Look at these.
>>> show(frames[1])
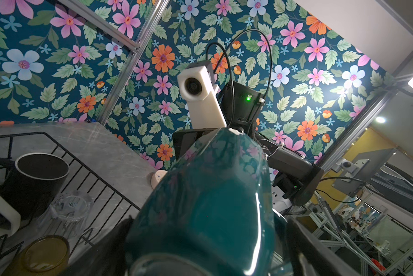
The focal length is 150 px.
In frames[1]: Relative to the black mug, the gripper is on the right.
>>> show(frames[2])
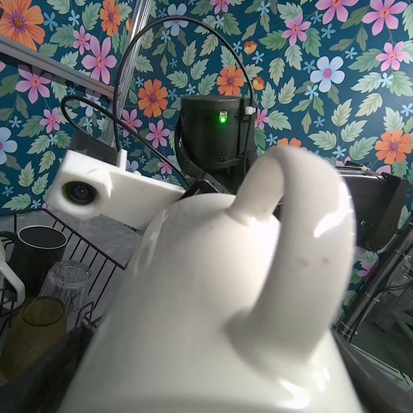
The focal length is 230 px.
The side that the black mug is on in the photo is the left.
